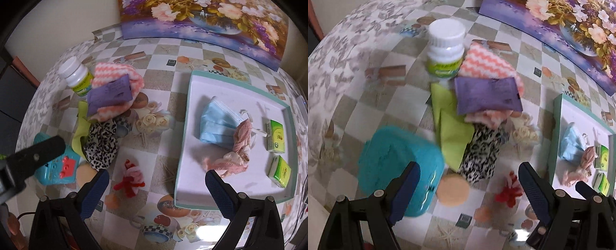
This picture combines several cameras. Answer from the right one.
[request] The blue face mask at pixel (572, 143) vs the teal plastic toy at pixel (397, 168): is the first one nearer the camera? (Y/N)
[reply] N
[request] camera to the purple pack at pixel (488, 94) distance pls
[meters] Tell me briefly.
[reply] Maybe 0.213 meters.
[request] Give me the range from the camera to the leopard-print scrunchie at pixel (480, 154). [meters] Tell me briefly.
[reply] Estimated at 0.190 meters.
